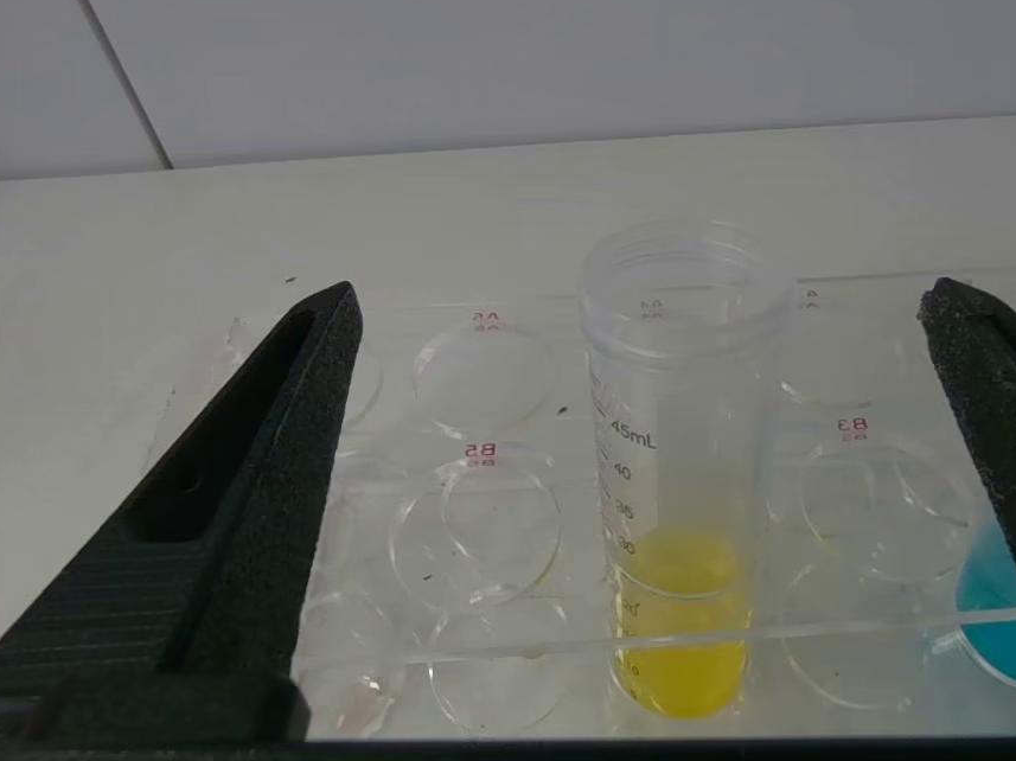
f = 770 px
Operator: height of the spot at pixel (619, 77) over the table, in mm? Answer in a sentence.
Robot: It's 30 mm up.
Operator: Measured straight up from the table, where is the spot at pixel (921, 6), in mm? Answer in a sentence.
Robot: It's 55 mm up.
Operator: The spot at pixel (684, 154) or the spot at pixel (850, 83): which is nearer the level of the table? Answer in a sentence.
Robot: It's the spot at pixel (684, 154).
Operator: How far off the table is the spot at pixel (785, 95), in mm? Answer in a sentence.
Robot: It's 17 mm up.
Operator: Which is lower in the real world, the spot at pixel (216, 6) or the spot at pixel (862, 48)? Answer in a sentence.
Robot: It's the spot at pixel (862, 48).
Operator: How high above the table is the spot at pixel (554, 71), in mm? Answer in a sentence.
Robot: Its height is 35 mm.
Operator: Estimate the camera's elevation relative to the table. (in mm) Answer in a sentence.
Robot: It's 199 mm up.
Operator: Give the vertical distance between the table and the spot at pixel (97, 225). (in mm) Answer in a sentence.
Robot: Its height is 0 mm.
